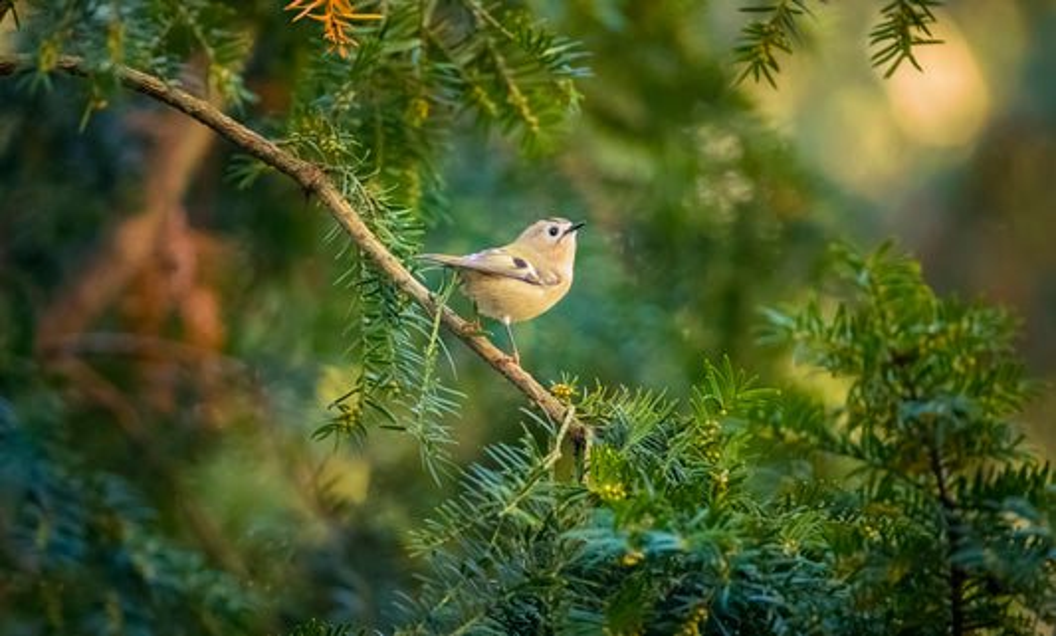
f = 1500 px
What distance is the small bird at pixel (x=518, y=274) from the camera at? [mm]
716 mm.

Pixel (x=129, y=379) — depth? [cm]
86.9 cm.

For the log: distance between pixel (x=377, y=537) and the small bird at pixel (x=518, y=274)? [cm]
18.9 cm.

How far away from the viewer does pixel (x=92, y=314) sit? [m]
0.863 m.

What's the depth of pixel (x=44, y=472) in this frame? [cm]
67.4 cm.

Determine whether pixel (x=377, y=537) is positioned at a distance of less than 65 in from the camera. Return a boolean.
True

